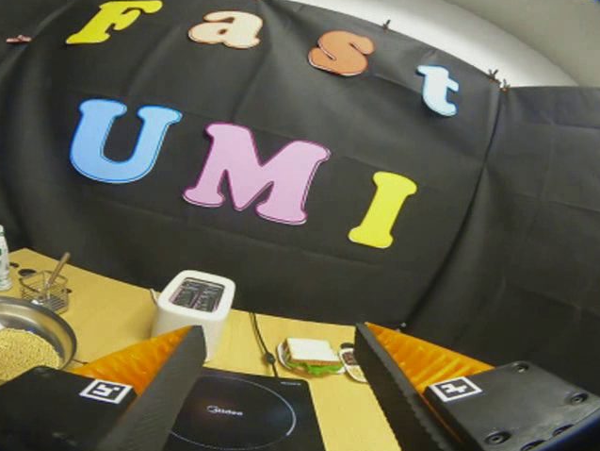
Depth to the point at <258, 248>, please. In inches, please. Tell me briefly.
About 33.2 in.
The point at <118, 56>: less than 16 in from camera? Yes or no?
No
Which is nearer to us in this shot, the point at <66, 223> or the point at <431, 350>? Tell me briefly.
Pretty sure it's the point at <431, 350>.
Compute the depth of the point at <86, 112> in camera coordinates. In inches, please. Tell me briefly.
It's about 24.2 in away.
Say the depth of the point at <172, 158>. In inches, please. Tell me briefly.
29.4 in.
